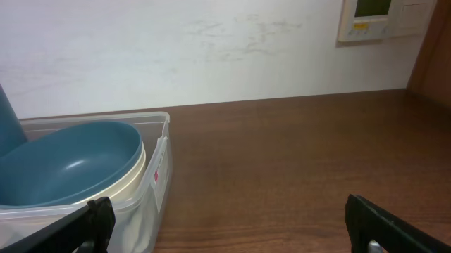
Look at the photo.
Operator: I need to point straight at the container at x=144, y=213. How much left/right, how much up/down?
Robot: Adjust 8.4 cm left and 11.4 cm down.
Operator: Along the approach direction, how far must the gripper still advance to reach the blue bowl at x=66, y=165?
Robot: About 21.1 cm along the axis.
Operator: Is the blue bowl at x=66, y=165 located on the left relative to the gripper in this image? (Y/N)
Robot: Y
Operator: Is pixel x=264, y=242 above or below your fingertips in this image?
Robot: In the image, pixel x=264, y=242 is below the fingertips.
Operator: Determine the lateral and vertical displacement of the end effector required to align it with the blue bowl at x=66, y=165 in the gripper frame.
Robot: Move 23.7 cm left and 12.5 cm down.
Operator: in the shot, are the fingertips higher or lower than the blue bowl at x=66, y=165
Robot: The fingertips are lower in the shot.
